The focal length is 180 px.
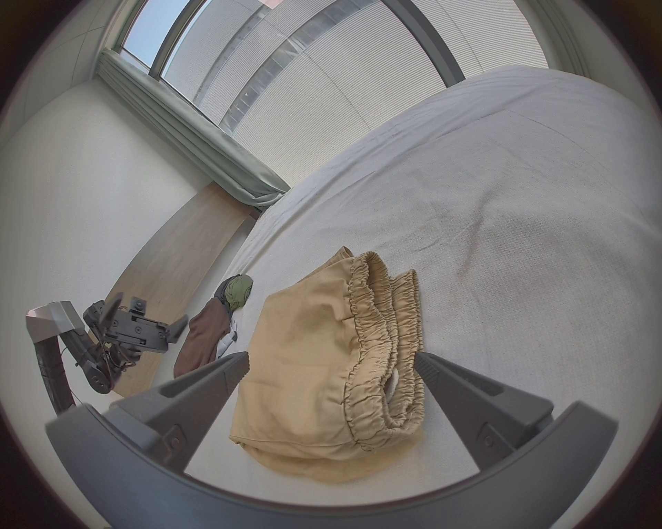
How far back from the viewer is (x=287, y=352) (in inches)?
8.50

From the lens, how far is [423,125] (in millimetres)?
413

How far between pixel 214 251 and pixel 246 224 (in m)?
0.412

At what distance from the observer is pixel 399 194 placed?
0.936ft

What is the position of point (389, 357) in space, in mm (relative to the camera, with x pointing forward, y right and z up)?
(120, 44, -69)

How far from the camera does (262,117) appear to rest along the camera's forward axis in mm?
946

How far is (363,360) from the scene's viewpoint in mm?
128

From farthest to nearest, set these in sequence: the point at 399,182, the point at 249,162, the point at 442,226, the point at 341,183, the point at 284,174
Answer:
the point at 284,174 → the point at 249,162 → the point at 341,183 → the point at 399,182 → the point at 442,226

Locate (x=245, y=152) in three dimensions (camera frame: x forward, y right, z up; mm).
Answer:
(1055, -601, 791)

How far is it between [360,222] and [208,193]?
1.289 metres

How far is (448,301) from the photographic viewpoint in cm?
13.8

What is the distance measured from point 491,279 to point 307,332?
8.17 inches

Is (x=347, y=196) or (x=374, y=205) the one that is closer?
(x=374, y=205)

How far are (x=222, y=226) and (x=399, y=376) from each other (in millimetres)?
1310

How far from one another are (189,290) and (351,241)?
98.0cm

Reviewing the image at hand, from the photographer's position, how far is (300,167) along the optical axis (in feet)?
3.922

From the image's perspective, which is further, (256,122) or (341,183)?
(256,122)

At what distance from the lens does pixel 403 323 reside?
0.144 metres

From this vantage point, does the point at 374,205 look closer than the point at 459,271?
No

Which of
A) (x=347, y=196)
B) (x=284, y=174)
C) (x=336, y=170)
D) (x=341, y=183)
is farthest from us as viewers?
(x=284, y=174)

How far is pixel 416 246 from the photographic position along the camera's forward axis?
198 millimetres

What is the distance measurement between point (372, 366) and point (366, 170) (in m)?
0.482

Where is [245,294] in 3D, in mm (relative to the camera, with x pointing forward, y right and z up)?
(482, -245, -85)
